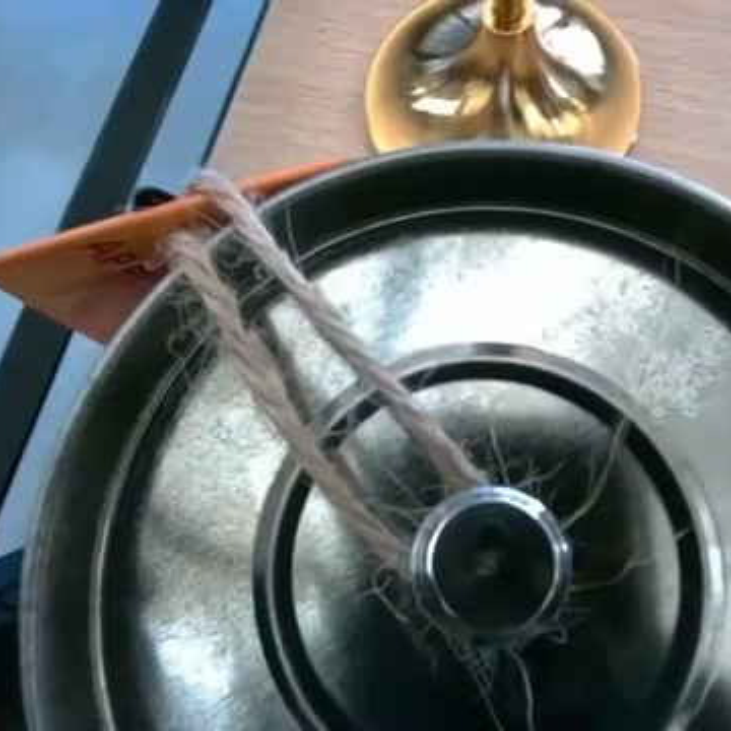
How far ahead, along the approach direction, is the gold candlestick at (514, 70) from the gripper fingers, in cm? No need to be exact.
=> Looks like 6cm.
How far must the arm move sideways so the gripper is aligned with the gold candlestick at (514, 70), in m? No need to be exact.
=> 0.01m right, approximately.
